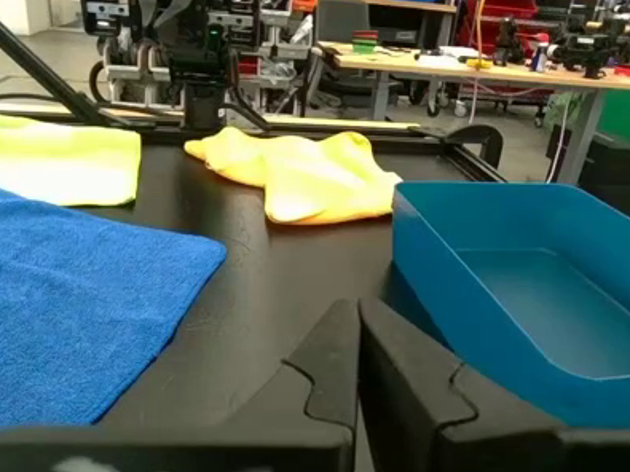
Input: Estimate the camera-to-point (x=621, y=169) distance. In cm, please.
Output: 264.5
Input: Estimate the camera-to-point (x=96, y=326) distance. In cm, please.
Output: 34.4
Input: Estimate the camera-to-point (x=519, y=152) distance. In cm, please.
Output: 354.0
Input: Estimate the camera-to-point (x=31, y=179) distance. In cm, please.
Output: 52.8
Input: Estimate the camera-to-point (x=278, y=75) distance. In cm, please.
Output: 217.5
